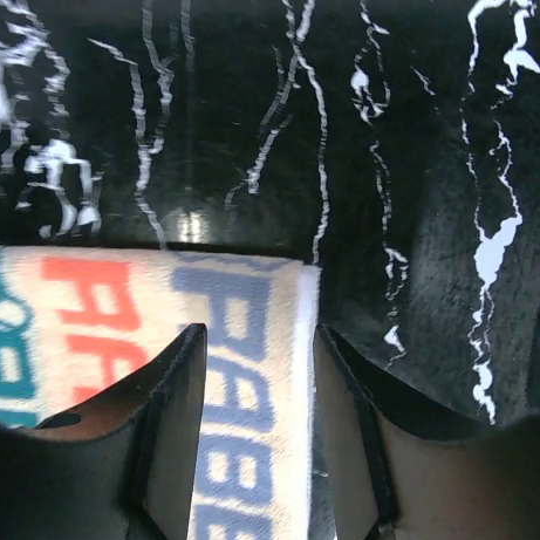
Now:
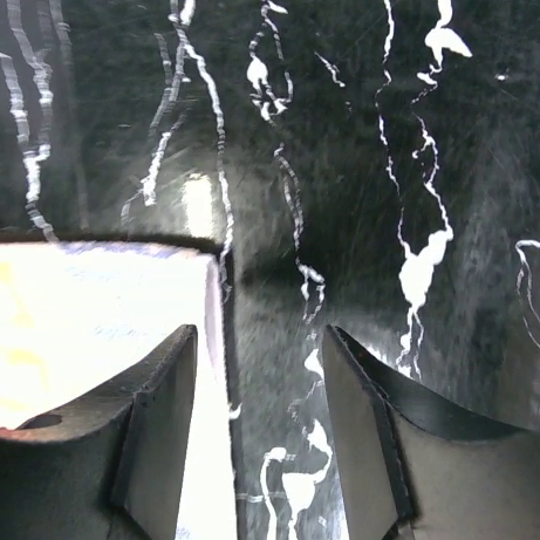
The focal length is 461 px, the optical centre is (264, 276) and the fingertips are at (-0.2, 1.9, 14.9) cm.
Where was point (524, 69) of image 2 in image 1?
out of view
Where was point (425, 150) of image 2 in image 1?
[501, 148]
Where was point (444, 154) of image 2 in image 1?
[516, 151]
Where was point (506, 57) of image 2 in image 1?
out of view
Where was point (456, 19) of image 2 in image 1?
[529, 43]
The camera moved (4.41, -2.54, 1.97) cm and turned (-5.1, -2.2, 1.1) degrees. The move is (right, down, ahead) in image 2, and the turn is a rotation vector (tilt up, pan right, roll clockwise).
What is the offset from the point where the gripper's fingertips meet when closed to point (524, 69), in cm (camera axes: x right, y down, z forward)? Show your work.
Same point in image 1: out of view, so can't triangulate
Depth ≈ 13.1 cm
Right of the camera ≈ 7.5 cm
Down from the camera ≈ -6.0 cm
Offset = (right, down, depth) - fingertips = (7.5, -6.0, 13.1) - (-0.2, 1.9, 14.9) = (7.7, -7.9, -1.8) cm
Is that point where the fingertips would close? no
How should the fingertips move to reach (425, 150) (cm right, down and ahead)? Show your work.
Same point in image 1: (501, 148)
Lens distortion: small
With the camera's turn undone = (501, 148) rotated by (5.1, 2.2, -1.1) degrees = (528, 94)
Shift in x = 528 - 425 = 103 px
Pixels from centre = 528 - 264 = 264 px
Depth = (focal length * move right - pixels from centre * move ahead) / shift = (461 * 4.41 - 264 * 1.97) / 103 = (2033.01 - 520.08) / 103 = 1512.93 / 103 = 14.7 cm
Right of the camera = (x - centre x) * depth / focal length = (425 - 264) * 14.7 / 461 = 5.1 cm
Down from the camera = (y - centre y) * depth / focal length = (150 - 276) * 14.7 / 461 = -4.0 cm
Offset = (right, down, depth) - fingertips = (5.1, -4.0, 14.7) - (-0.2, 1.9, 14.9) = (5.3, -5.9, -0.2) cm
Is that point where the fingertips would close? no
